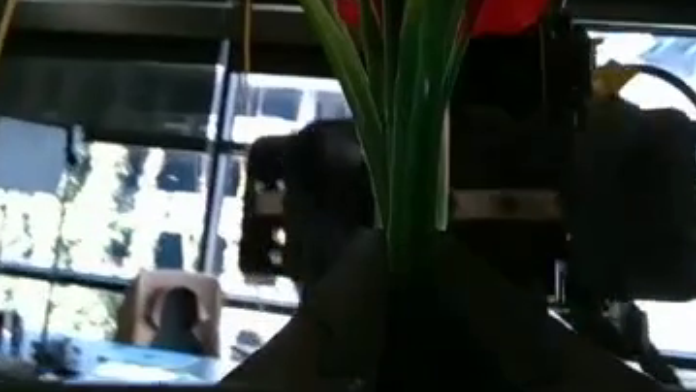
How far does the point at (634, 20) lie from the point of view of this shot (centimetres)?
306cm.
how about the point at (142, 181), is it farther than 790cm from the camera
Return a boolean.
False
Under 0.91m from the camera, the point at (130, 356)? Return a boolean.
False
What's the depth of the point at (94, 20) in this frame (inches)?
139in.
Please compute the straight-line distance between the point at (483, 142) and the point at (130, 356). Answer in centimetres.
225cm.
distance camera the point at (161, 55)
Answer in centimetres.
351cm.
